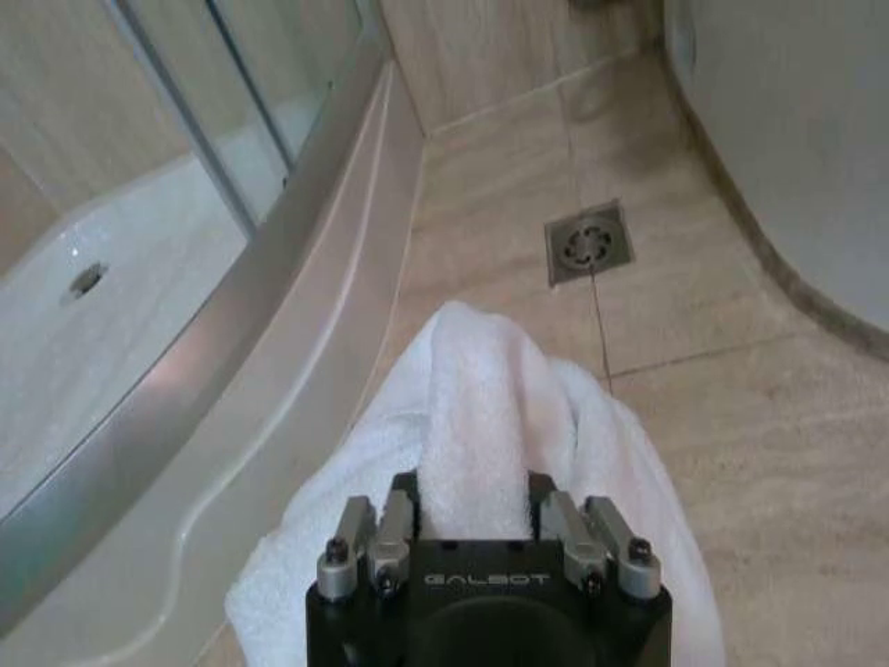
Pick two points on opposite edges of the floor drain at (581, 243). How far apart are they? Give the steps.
Physical span ≈ 9.5 cm
Opposite edges: (547, 253), (625, 232)
Span in pixels = √((625 - 547)² + (253 - 232)²) = 81 px
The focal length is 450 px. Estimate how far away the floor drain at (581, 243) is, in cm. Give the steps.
Distance = focal length × physical span / span in pixels = 450 × 9.5 / 81 = 52.8 cm
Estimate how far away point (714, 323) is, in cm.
43.2
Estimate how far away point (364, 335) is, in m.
0.583
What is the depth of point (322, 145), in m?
0.578
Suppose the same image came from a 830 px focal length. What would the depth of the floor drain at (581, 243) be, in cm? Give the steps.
Distance = focal length × physical span / span in pixels = 830 × 9.5 / 81 = 97.3 cm
